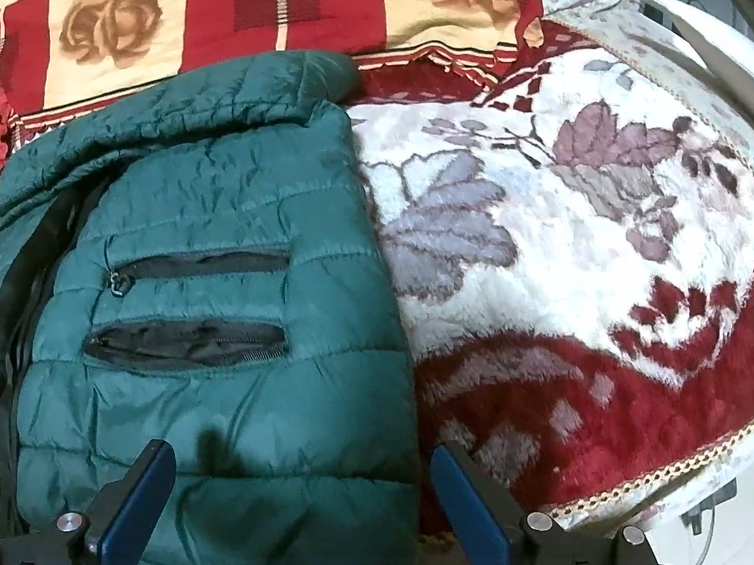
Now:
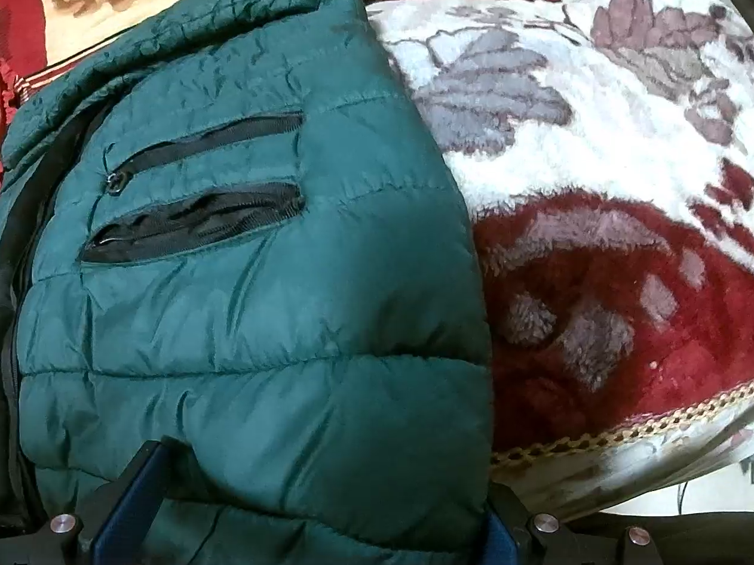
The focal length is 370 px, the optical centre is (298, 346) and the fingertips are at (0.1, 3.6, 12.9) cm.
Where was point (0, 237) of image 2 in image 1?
out of view
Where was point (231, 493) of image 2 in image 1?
out of view
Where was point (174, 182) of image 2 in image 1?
[176, 300]
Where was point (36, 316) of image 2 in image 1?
[40, 395]
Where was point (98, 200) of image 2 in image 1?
[99, 295]
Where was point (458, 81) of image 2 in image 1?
[423, 217]
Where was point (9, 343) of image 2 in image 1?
[6, 409]
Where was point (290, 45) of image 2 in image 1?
[282, 170]
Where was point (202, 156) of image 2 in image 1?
[201, 280]
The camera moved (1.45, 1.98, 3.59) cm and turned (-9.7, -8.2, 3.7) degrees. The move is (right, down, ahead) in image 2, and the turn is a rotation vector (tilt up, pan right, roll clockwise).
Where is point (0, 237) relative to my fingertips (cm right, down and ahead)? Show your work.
In image 1: out of view, so can't triangulate
Estimated depth ≈ 19.0 cm
Right of the camera ≈ -21.2 cm
Down from the camera ≈ -7.8 cm
From the fingertips = (right, down, depth) - fingertips = (-21.2, -7.8, 19.0) - (0.1, 3.6, 12.9) = (-21.3, -11.4, 6.1) cm
Between the fingers? no
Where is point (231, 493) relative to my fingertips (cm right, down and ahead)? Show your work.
In image 1: out of view, so can't triangulate
Estimated depth ≈ 9.7 cm
Right of the camera ≈ -1.9 cm
Down from the camera ≈ 4.1 cm
From the fingertips = (right, down, depth) - fingertips = (-1.9, 4.1, 9.7) - (0.1, 3.6, 12.9) = (-2.0, 0.5, -3.2) cm
Between the fingers? maybe
